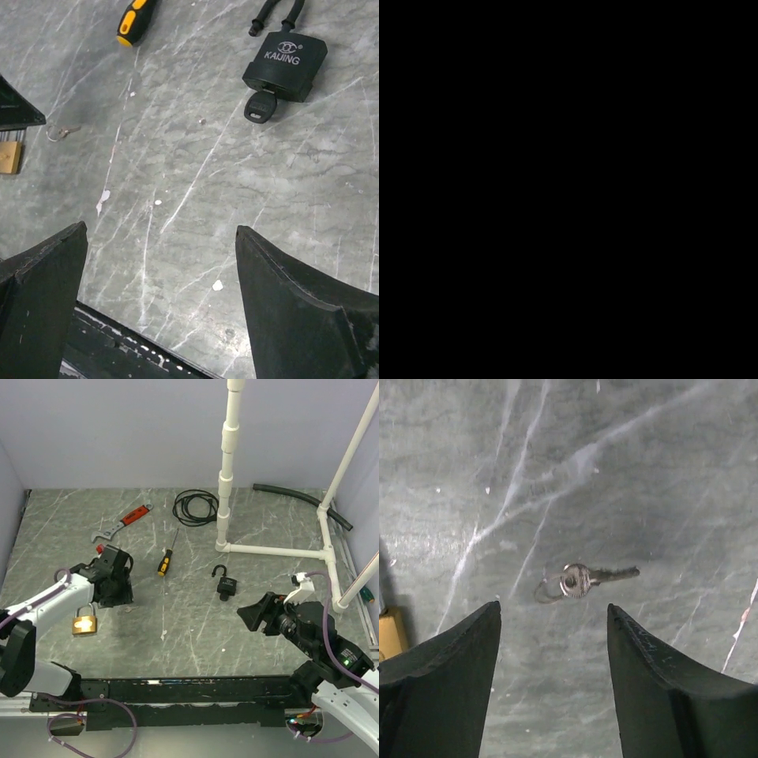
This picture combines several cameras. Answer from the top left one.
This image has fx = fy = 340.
side-to-side offset of the black padlock at (285,59) from fingertips
(A) left by 97 millimetres
(B) right by 97 millimetres
Answer: B
Is the tool tip left of the black-headed key at (259,106)?
(A) Yes
(B) No
Answer: A
